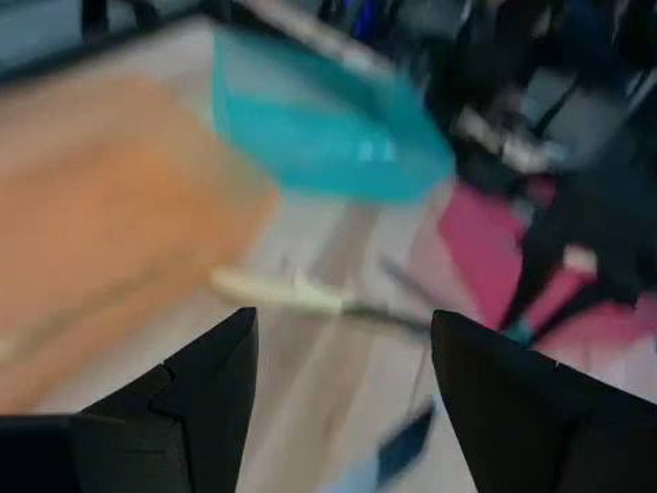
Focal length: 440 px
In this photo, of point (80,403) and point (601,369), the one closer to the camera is point (80,403).
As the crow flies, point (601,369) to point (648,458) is 504 mm.
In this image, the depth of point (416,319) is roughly 415 mm.
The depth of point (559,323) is 285 mm.
